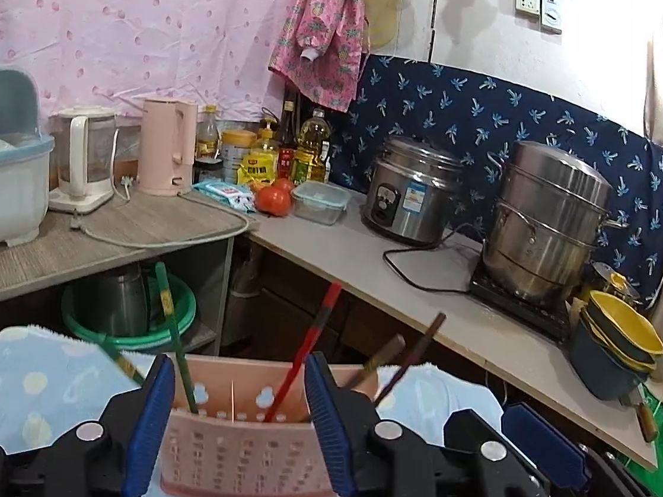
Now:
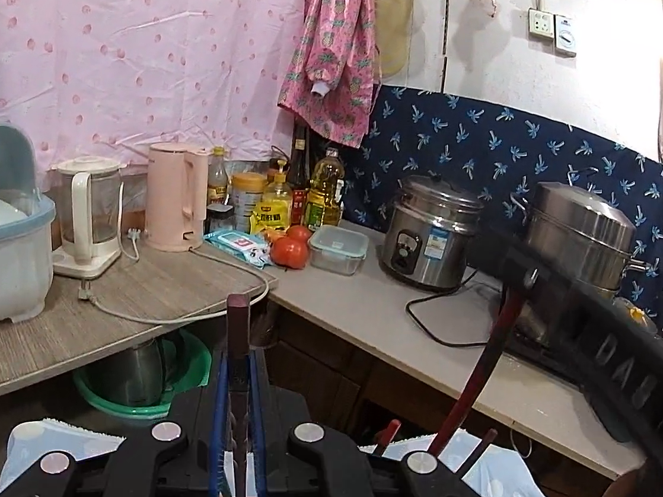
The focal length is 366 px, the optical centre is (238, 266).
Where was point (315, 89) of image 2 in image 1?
[304, 54]
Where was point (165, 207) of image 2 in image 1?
[156, 153]
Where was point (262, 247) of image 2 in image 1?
[247, 195]
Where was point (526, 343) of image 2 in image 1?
[502, 294]
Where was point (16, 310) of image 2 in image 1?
[12, 234]
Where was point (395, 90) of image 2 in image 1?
[382, 59]
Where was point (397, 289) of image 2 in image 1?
[376, 240]
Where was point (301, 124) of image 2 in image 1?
[292, 89]
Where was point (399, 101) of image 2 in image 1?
[387, 69]
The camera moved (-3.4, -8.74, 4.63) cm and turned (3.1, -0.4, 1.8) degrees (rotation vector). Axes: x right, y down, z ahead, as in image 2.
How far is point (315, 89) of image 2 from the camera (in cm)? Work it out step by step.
Same point in image 1: (304, 54)
Lens distortion: too large to triangulate
Estimated depth ≈ 97.2 cm
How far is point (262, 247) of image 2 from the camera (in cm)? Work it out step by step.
Same point in image 1: (247, 195)
Lens distortion: small
With the camera's turn undone = (247, 195) rotated by (-3.1, 0.4, -1.8) degrees = (248, 215)
Parallax in y = 215 − 247 = -32 px
Pixels from centre = 215 − 266 = -51 px
Depth = (focal length × move down − pixels from centre × move ahead) ÷ parallax = (366 × (-8.74) − (-51) × 4.63) ÷ (-32) = (-3198.84 − (-236.13)) ÷ (-32) = -2962.71 ÷ (-32) = 92.6 cm
